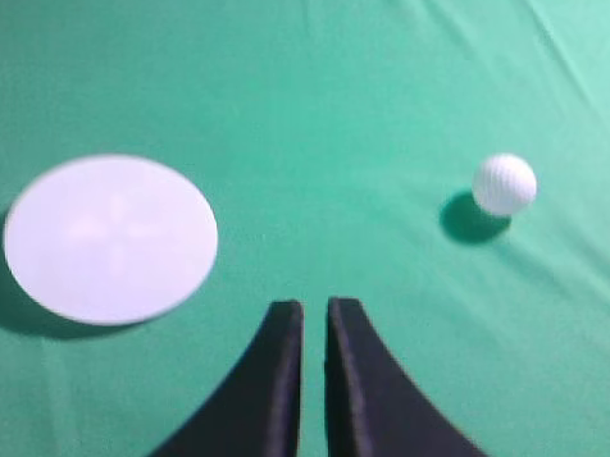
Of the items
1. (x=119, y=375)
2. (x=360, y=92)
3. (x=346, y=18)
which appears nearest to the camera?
(x=119, y=375)

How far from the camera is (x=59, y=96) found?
0.458 metres

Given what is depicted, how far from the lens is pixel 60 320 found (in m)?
0.347

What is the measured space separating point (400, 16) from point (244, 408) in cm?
54.9

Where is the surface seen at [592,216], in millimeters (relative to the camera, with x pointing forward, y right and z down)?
(435, 197, -8)

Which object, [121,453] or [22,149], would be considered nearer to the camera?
[121,453]

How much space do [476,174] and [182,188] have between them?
19.2 cm

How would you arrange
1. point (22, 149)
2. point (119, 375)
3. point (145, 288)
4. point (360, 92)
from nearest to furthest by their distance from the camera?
point (119, 375)
point (145, 288)
point (22, 149)
point (360, 92)

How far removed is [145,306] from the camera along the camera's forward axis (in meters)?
0.353

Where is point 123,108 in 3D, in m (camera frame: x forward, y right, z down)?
(0.458, -0.133, -0.088)

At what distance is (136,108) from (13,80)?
0.310ft

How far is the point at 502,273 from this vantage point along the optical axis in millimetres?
397

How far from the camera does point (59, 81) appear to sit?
1.538 feet

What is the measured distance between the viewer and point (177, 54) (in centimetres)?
50.5

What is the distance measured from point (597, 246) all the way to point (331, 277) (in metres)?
0.181

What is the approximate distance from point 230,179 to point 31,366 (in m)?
0.165

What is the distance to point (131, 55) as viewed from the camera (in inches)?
19.61

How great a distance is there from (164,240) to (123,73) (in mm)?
171

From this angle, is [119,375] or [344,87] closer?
[119,375]

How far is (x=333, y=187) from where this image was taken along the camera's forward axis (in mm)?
428

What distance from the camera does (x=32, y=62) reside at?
0.479 meters

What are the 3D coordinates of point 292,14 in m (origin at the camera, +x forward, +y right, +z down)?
(0.559, -0.011, -0.193)

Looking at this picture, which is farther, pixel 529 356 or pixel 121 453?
pixel 529 356
